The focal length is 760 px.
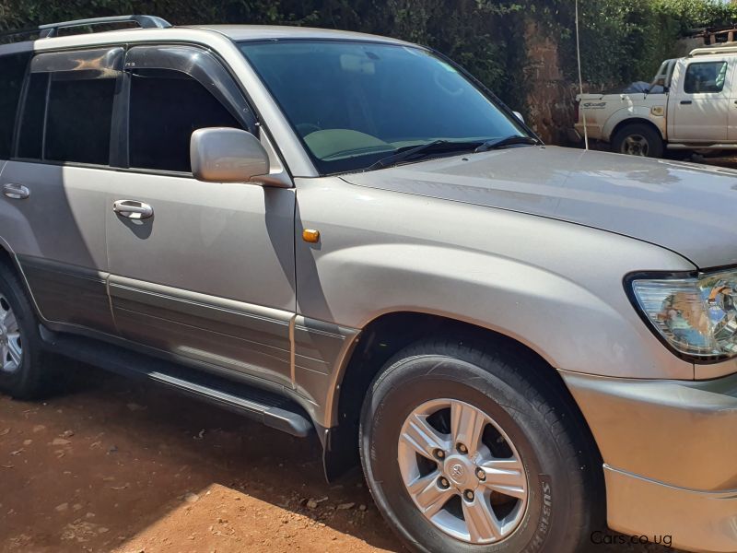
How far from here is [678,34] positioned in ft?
65.0

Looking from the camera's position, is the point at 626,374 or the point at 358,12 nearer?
the point at 626,374

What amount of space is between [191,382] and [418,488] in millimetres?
1205

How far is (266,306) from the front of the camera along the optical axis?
2.95 metres

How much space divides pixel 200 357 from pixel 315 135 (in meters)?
1.08

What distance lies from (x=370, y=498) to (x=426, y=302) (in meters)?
1.21

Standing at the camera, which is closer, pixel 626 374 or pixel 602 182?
pixel 626 374

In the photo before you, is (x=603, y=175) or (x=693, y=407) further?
(x=603, y=175)

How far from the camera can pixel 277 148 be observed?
294 cm

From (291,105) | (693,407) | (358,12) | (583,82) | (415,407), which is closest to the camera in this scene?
(693,407)

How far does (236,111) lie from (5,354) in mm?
2347

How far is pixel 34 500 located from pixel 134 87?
1.91m

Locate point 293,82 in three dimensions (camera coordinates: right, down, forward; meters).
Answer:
(-0.31, -0.81, 3.19)

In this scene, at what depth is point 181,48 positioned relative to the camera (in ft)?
10.8

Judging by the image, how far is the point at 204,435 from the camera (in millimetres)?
3945

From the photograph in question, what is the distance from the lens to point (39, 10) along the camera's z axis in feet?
21.7

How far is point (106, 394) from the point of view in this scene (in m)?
4.61

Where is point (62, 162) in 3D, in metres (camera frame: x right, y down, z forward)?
(-1.54, -0.57, 3.83)

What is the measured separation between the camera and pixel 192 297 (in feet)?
10.5

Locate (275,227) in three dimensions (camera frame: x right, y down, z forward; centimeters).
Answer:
(-35, -19, 287)

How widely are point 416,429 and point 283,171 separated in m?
1.08

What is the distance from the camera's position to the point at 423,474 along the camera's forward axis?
272 cm

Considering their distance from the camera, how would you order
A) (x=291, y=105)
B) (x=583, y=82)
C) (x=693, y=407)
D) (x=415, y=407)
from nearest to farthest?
1. (x=693, y=407)
2. (x=415, y=407)
3. (x=291, y=105)
4. (x=583, y=82)
